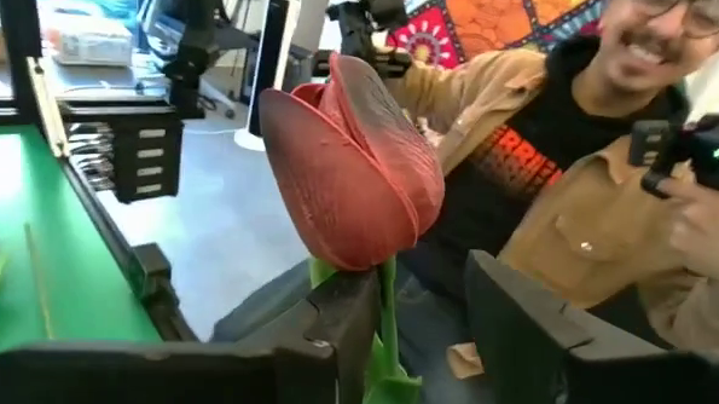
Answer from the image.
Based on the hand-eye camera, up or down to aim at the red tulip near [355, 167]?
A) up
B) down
A) up
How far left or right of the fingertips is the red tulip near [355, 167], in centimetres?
left 1.6 cm
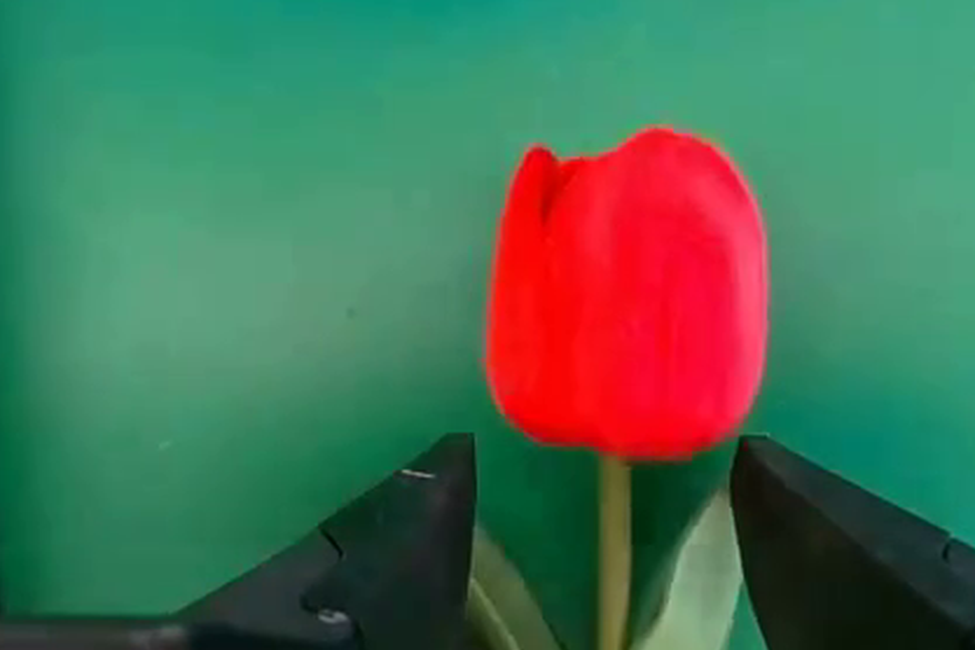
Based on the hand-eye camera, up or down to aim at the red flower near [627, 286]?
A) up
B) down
A) up
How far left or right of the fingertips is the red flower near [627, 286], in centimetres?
right 0.5 cm
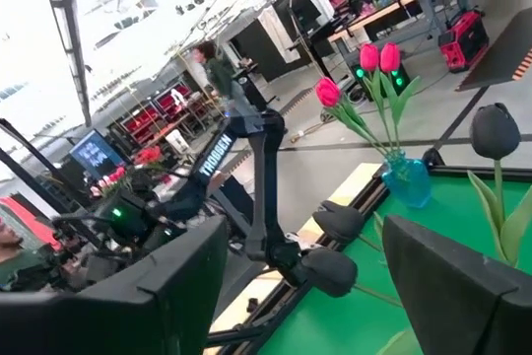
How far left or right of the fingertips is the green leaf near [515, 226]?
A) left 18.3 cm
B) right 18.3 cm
B) right 18.3 cm
